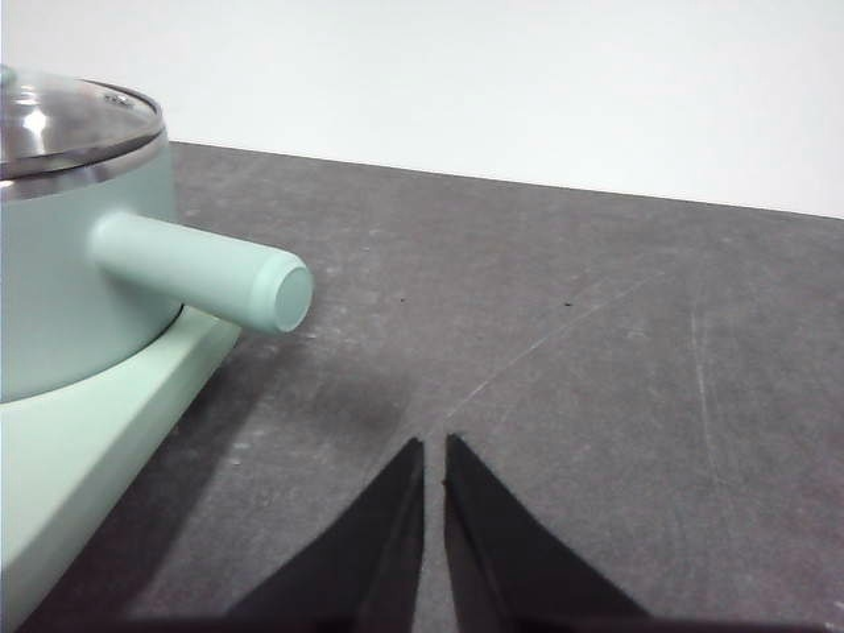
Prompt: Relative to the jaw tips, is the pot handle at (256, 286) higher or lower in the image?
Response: higher

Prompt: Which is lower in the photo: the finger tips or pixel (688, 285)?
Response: the finger tips

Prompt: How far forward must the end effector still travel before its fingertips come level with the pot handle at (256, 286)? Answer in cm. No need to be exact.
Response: around 9 centimeters

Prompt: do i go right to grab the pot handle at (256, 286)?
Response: nope

